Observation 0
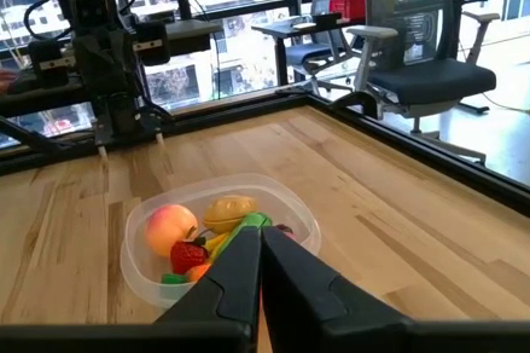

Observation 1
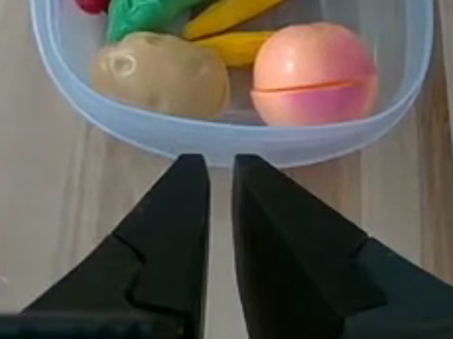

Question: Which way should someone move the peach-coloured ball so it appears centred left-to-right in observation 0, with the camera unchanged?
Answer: right

